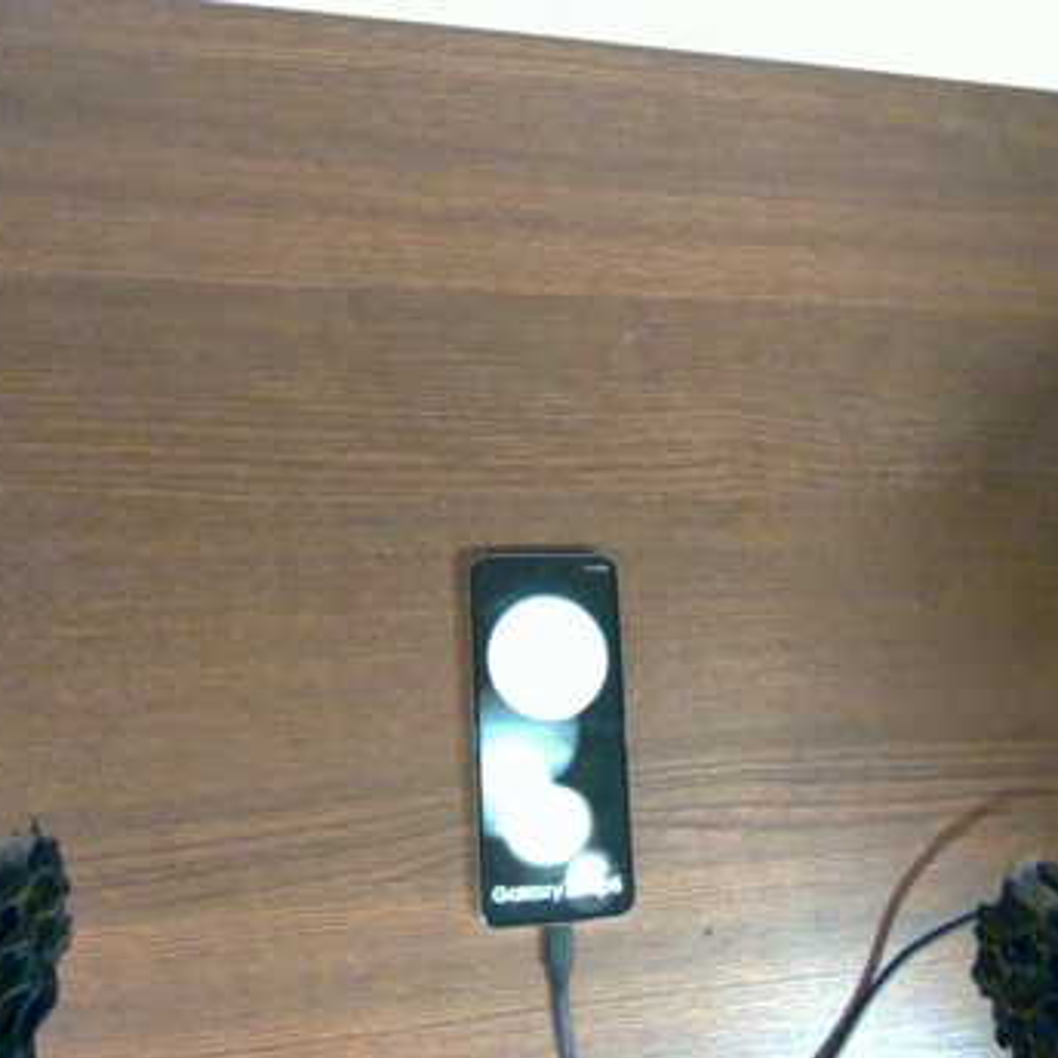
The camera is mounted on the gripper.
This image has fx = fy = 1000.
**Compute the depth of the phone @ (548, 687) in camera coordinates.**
About 46.0 cm.

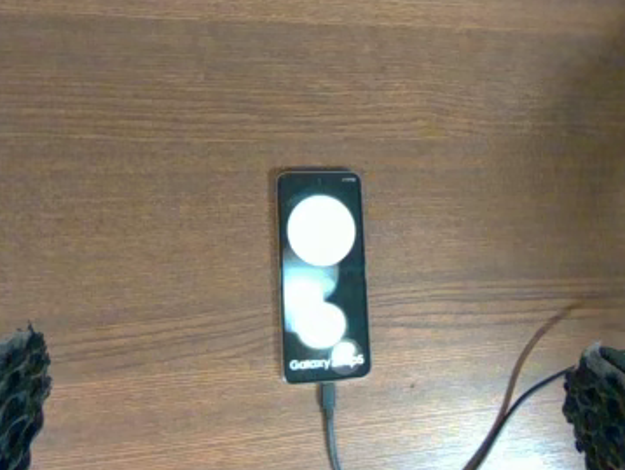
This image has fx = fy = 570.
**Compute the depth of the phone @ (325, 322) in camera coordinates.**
About 44.9 cm.

